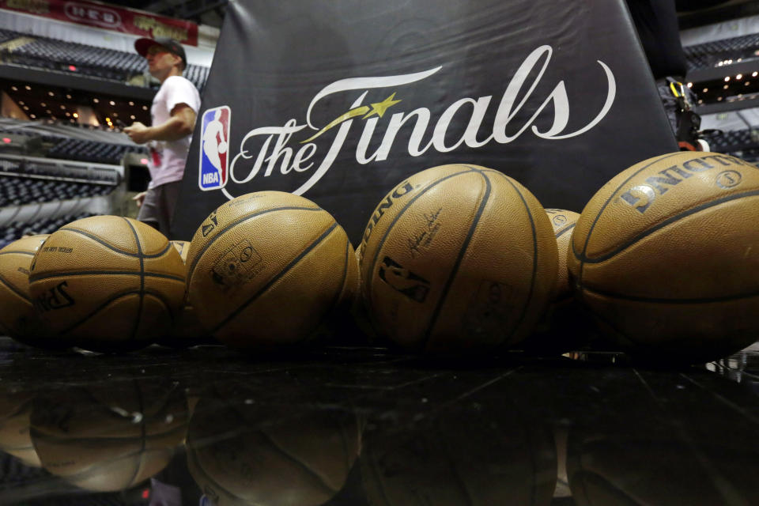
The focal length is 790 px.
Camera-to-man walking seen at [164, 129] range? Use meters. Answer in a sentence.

In camera coordinates, the man walking seen at [164, 129] has a depth of 4.14 meters.

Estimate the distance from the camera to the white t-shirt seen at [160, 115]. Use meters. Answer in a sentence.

By my estimate, the white t-shirt seen at [160, 115] is 4.39 meters from the camera.

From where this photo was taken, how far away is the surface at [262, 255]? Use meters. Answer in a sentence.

Measured from the camera, the surface at [262, 255] is 2.41 meters away.

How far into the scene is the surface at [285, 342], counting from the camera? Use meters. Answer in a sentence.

Relative to the camera, the surface at [285, 342] sits at a depth of 2.49 meters.

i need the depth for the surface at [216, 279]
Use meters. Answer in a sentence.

The z-distance from the camera to the surface at [216, 279] is 2.44 meters.

